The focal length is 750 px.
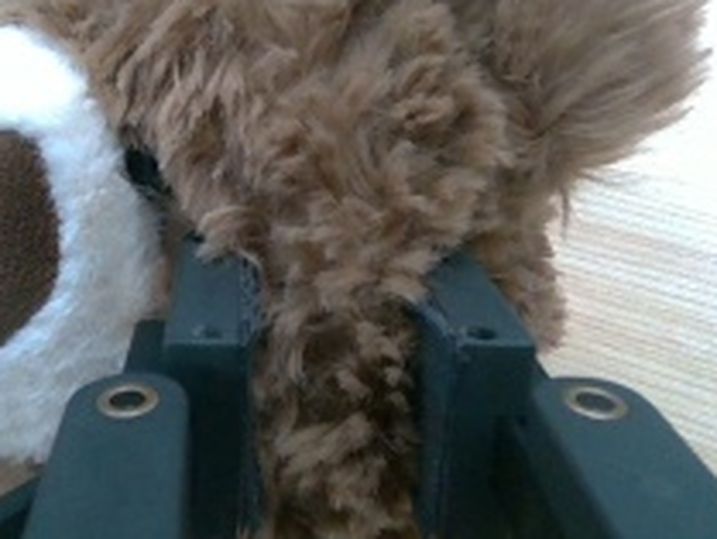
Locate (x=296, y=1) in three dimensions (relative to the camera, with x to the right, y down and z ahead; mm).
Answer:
(-8, -33, 90)

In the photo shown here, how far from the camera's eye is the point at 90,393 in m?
0.070

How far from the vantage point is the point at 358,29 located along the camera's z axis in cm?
9.2

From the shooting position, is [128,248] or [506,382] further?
[128,248]

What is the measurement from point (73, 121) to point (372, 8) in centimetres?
4.1

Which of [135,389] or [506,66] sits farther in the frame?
[506,66]

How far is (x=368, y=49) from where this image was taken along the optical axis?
0.298 feet

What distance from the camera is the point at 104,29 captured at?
92 millimetres

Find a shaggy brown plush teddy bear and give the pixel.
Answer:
[351,87]

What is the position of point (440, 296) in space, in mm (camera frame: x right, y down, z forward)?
(9, 3, 85)

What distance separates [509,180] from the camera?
0.317 feet

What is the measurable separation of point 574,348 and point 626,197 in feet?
0.188

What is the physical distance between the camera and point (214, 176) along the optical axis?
90 mm

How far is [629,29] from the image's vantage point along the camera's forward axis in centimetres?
9.4

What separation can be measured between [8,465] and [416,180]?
7.3 centimetres

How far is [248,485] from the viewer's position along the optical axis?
0.268 feet
